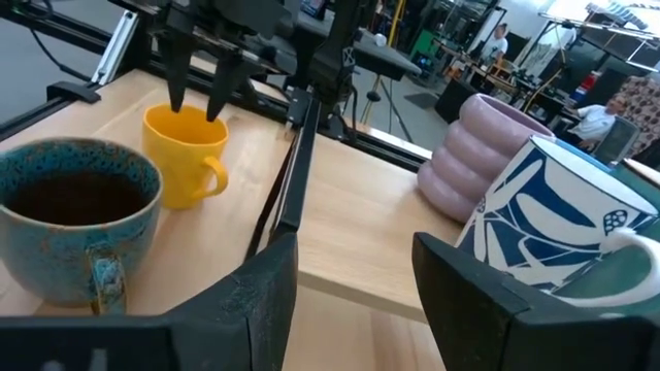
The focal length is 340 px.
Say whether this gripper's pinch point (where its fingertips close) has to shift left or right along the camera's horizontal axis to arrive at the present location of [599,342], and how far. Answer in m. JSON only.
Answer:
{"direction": "right", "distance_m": 0.024}

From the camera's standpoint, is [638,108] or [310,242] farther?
[638,108]

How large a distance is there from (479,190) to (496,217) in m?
0.072

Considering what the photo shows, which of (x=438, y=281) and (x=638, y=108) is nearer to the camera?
(x=438, y=281)

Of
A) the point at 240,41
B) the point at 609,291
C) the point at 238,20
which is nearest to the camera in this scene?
the point at 609,291

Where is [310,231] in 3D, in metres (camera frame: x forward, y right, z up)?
(0.230, -0.011, -0.030)

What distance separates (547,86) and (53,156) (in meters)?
4.671

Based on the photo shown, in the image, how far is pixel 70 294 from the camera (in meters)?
0.236

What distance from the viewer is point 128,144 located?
1.469 feet

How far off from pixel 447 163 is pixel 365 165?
0.083m

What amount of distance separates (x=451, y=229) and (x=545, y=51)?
16.826 ft

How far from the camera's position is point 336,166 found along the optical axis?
322 millimetres

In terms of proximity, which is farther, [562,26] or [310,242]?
[562,26]

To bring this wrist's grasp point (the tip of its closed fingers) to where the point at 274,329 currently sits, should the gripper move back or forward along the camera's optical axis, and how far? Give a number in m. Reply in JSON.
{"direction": "back", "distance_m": 0.033}

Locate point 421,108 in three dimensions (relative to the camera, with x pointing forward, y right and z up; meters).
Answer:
(4.749, 1.337, 1.115)

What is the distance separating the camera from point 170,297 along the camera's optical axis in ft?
1.001

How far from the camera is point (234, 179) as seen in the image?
0.483 meters

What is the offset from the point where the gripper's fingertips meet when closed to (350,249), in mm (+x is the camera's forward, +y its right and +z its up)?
(122, 5, -25)

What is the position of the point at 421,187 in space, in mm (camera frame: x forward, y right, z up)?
(333, 94, 0)

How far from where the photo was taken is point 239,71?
345 mm

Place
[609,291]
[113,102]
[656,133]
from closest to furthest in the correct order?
[609,291], [113,102], [656,133]

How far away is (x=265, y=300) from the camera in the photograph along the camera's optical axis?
0.222 ft

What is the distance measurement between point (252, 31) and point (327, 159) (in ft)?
0.469

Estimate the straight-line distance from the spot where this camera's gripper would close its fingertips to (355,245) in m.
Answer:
0.130

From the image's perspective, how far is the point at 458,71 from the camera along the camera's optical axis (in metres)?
5.022

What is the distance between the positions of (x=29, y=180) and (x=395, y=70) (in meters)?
1.040

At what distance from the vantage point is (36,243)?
0.197 m
